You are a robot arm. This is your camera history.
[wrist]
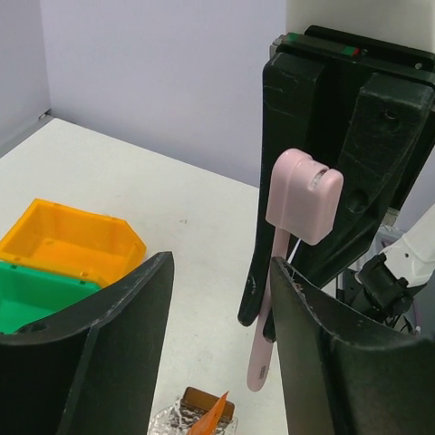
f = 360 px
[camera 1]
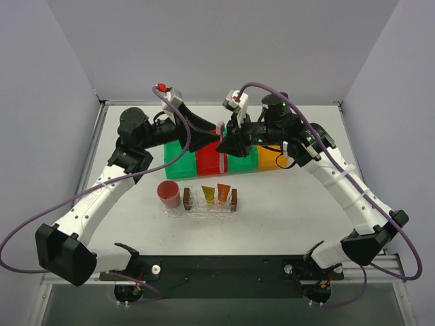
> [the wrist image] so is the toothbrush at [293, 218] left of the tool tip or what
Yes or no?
no
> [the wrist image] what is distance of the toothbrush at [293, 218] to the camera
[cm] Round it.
12
